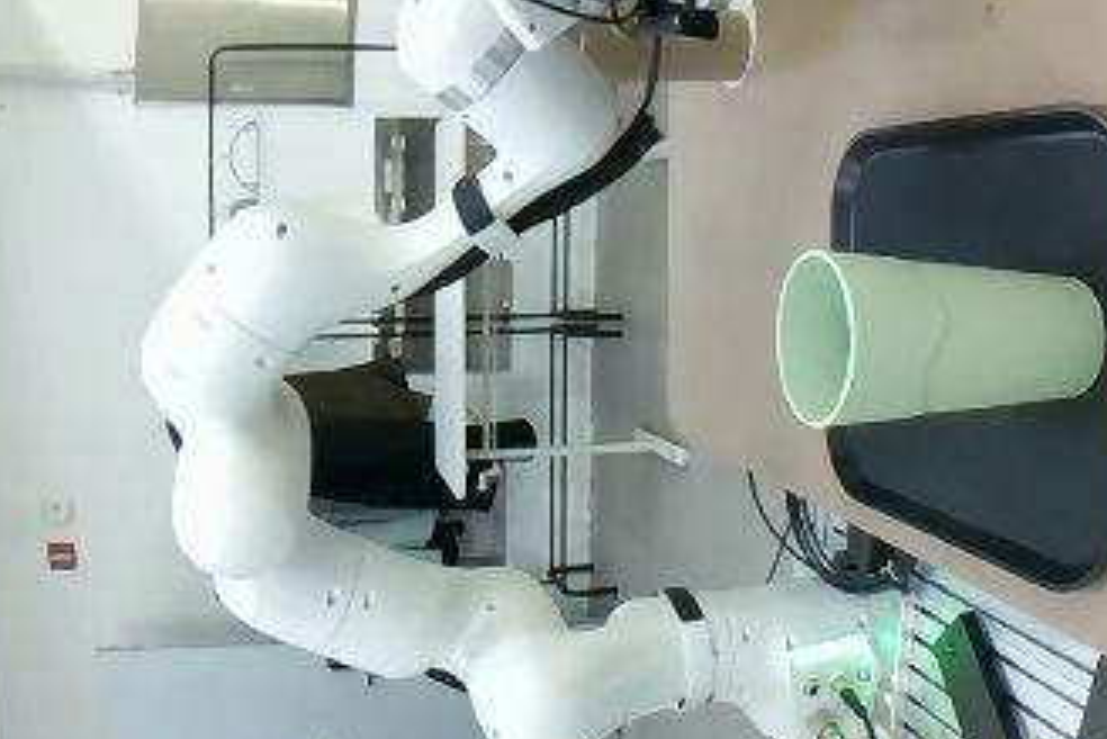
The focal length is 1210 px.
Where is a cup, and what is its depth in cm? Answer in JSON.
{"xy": [885, 335], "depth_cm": 55.0}
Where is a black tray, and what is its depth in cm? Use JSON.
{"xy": [1027, 190], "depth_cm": 66.1}
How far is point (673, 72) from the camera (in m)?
1.032
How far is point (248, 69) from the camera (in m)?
4.150
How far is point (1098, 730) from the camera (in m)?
0.803
